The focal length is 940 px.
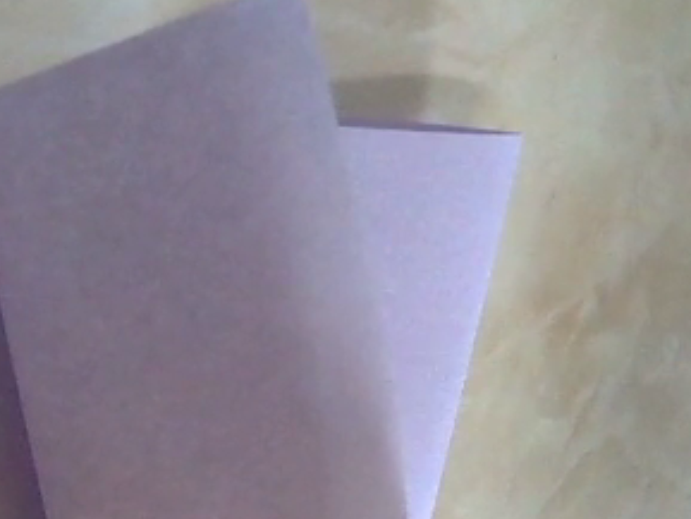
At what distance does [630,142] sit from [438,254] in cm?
5.3

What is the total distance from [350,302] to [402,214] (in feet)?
0.109

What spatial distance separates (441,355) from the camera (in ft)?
0.401

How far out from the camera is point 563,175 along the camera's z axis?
14.1cm

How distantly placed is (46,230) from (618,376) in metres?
0.131

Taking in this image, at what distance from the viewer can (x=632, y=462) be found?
192mm

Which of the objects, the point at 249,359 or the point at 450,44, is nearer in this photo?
the point at 249,359

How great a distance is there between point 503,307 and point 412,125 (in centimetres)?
3.7

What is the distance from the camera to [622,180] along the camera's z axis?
0.157 m

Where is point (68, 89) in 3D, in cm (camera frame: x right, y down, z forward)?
(-1.9, -1.2, 6.5)

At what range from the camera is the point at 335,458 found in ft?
0.262

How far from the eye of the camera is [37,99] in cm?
6.5

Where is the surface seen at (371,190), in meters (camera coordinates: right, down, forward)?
(0.002, -0.007, 0.105)

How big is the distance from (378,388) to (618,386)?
106 millimetres

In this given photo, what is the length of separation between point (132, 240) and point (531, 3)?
0.241 ft

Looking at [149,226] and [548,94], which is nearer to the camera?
[149,226]

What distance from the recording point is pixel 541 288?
0.145 m

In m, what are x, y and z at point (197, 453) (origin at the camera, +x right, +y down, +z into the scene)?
(-0.012, 0.015, 0.074)

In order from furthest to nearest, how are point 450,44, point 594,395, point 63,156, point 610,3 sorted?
point 594,395 > point 610,3 > point 450,44 > point 63,156

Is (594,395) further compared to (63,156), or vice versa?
(594,395)

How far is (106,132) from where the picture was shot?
0.066 m

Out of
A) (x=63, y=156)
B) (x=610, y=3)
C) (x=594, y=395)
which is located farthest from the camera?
(x=594, y=395)

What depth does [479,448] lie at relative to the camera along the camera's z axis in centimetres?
14.3
